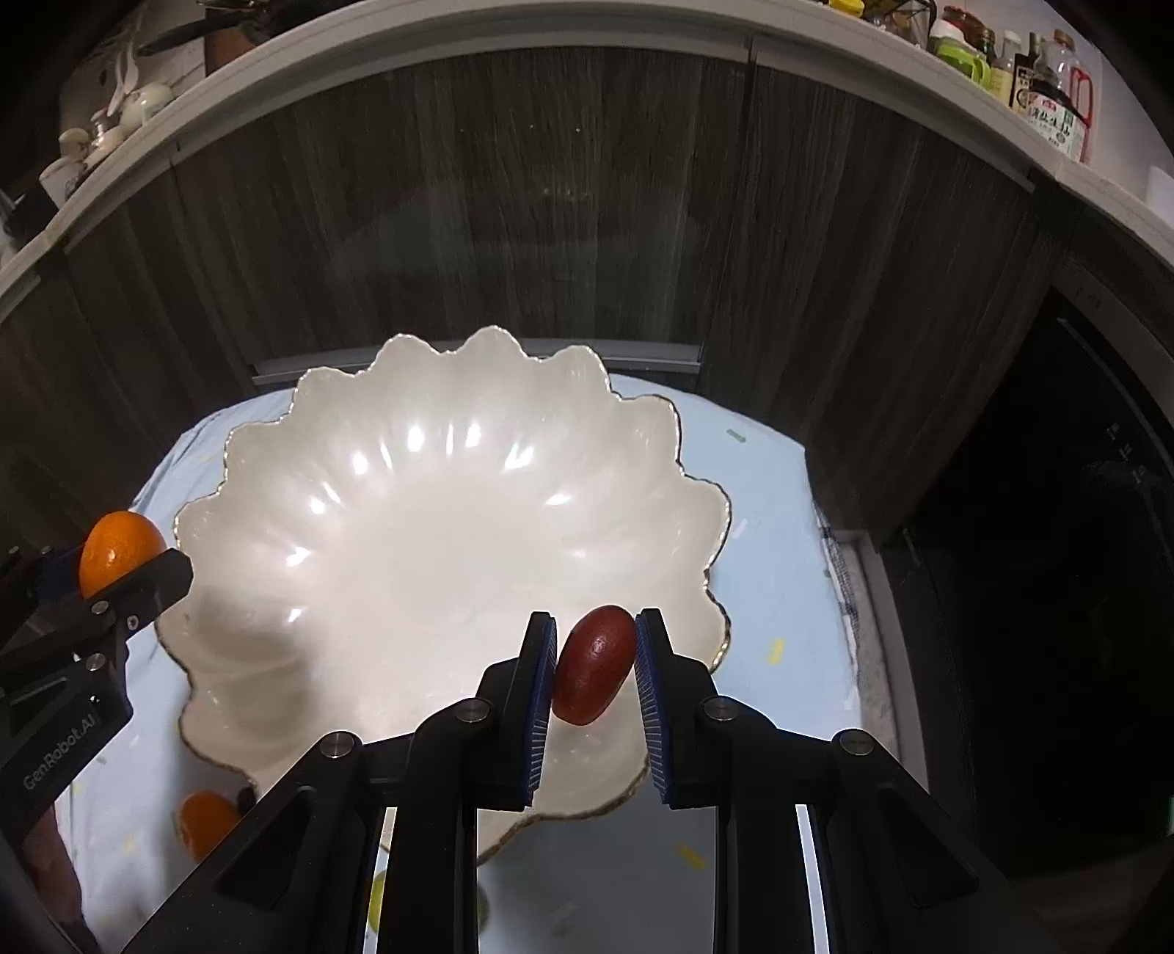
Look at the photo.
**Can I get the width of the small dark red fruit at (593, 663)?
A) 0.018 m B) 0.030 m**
A

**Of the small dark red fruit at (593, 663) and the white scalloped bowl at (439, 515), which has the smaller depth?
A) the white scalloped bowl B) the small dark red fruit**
B

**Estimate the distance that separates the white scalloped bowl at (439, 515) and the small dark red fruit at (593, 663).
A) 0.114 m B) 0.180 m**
B

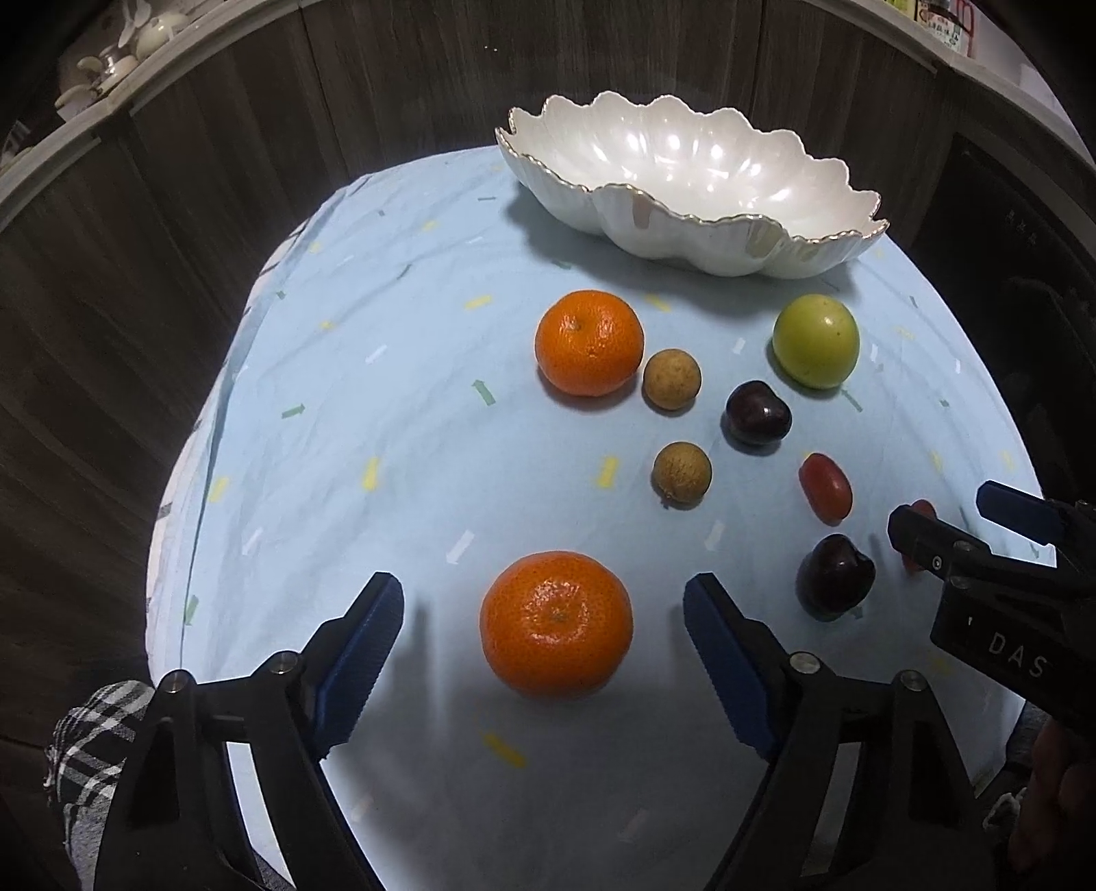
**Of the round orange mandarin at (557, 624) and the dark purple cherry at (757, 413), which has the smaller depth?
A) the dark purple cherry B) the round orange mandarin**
B

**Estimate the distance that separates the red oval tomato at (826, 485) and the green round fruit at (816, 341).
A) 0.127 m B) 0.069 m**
B

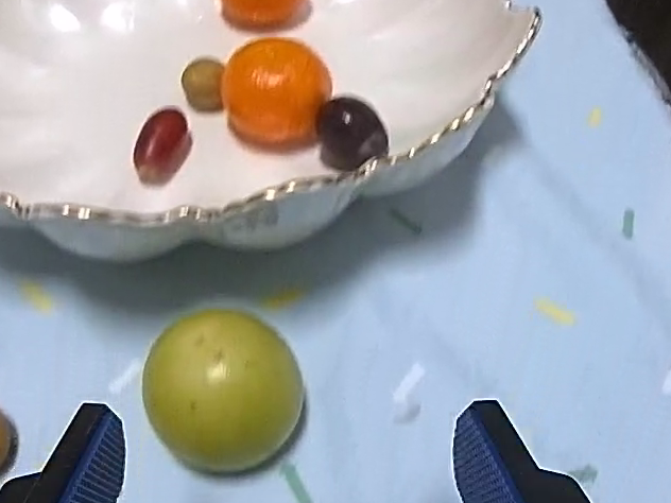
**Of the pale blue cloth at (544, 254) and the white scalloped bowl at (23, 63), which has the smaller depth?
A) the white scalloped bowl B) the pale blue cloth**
B

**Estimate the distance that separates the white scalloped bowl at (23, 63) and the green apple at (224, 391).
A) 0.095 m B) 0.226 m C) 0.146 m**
B

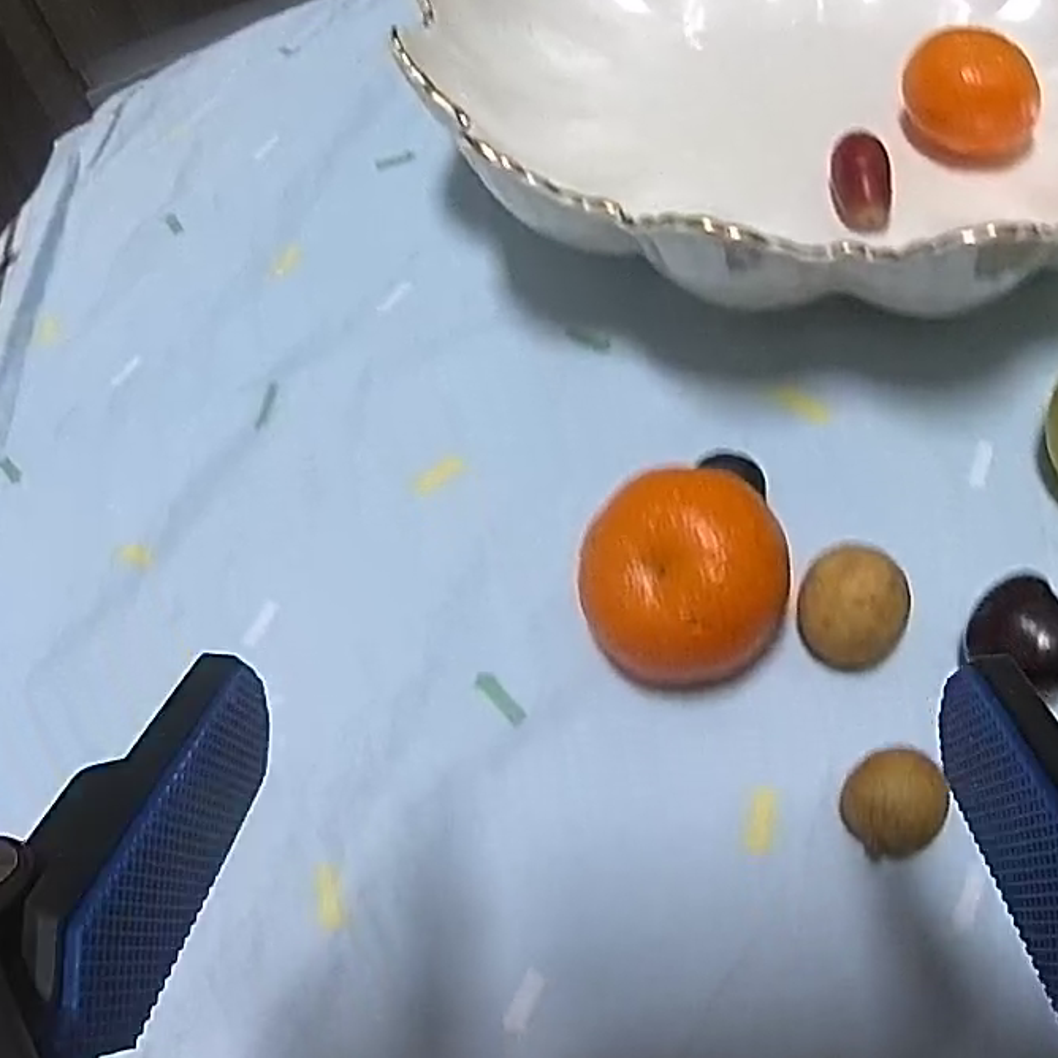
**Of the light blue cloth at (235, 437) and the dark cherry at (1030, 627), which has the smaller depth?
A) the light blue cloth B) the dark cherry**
B

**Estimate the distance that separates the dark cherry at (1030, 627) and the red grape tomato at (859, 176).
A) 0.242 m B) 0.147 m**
B

